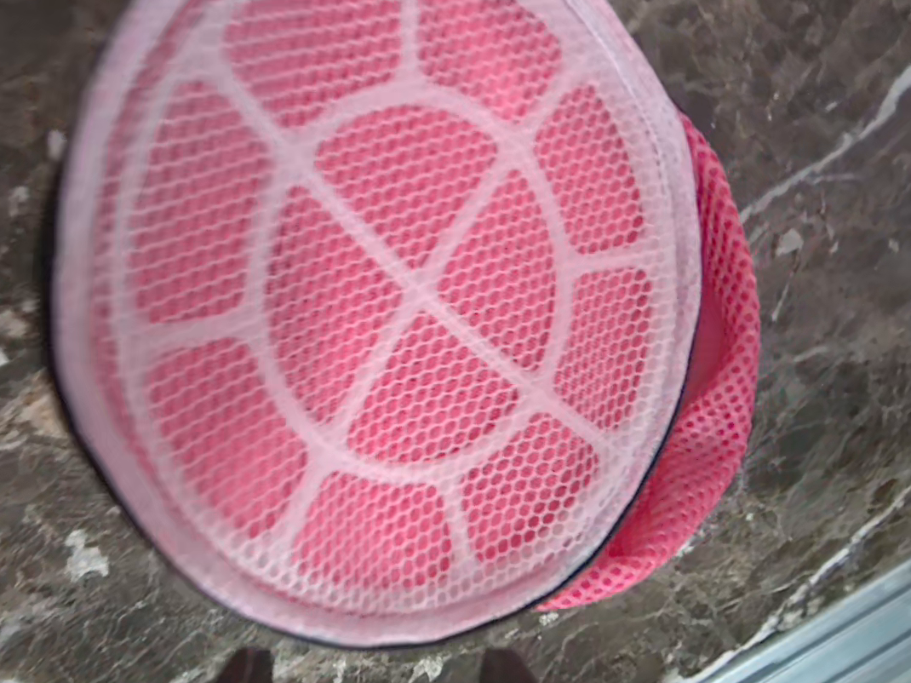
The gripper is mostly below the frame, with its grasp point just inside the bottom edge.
[request] Please estimate the fingertips' distance from the pink laundry bag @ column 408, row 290.
[reply] 0.081 metres
